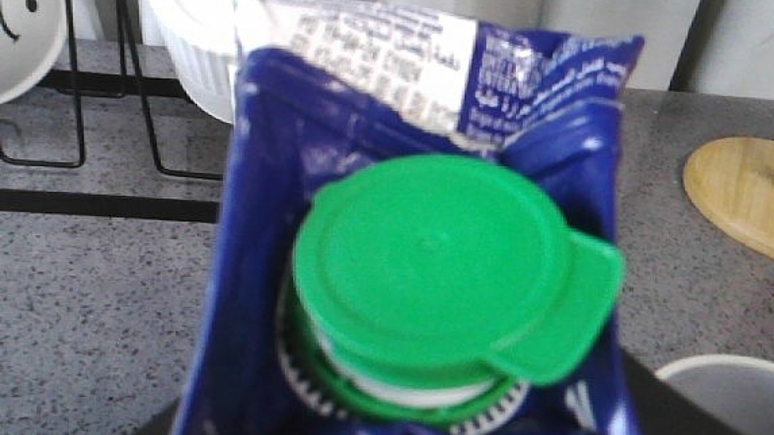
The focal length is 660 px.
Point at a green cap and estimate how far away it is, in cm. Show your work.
Pixel: (446, 276)
Endpoints: (295, 272), (622, 272)
Apparent size = 622 - 295 = 327 px
Physical size ≈ 3.5 cm
Distance from the camera = focal length × physical size / apparent size = 660 × 3.5 / 327 = 7.1 cm
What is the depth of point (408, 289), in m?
0.07
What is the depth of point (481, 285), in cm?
6.8
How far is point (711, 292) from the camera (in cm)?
35.1
